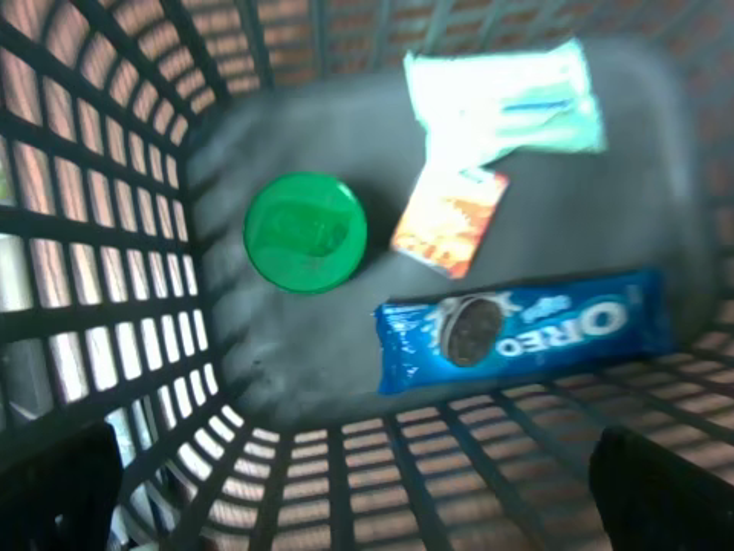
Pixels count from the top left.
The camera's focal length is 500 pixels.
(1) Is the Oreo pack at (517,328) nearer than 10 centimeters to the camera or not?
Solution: No
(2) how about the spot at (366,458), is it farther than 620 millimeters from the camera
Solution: No
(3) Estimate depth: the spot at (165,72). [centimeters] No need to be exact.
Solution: 27 centimeters
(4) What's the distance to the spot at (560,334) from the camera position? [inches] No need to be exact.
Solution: 13 inches
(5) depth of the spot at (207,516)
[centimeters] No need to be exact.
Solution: 22 centimeters
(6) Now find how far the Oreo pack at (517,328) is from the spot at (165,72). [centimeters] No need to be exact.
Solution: 27 centimeters
